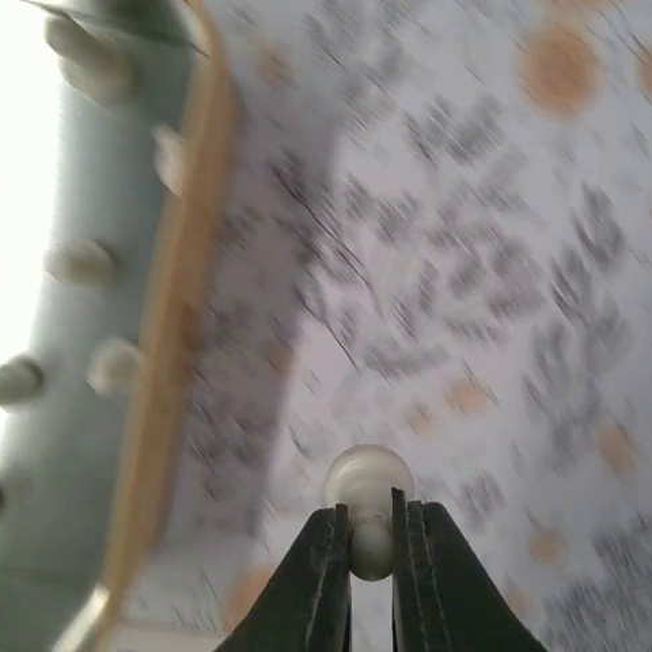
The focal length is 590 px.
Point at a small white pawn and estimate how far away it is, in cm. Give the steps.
Position in the image: (101, 74)
Opposite edges: (73, 86), (102, 37)
Size in pixels = √((102 - 73)² + (86 - 37)²) = 57 px
Physical size ≈ 1.7 cm
Depth = focal length · physical size / size in pixels = 590 · 1.7 / 57 = 17.6 cm
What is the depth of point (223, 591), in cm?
21.0
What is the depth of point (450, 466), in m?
0.215
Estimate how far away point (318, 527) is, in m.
0.083
